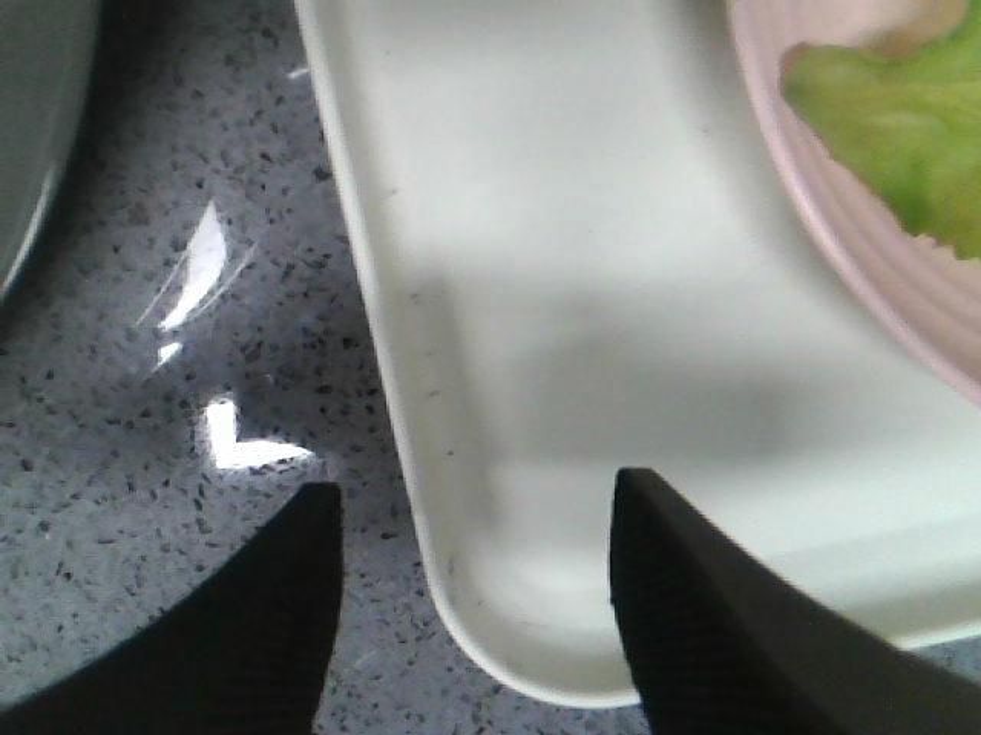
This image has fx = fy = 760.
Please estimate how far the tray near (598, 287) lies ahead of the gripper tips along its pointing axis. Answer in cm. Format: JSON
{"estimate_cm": 3.8}
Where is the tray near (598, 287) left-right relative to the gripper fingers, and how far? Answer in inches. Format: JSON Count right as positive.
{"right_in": 1.0}
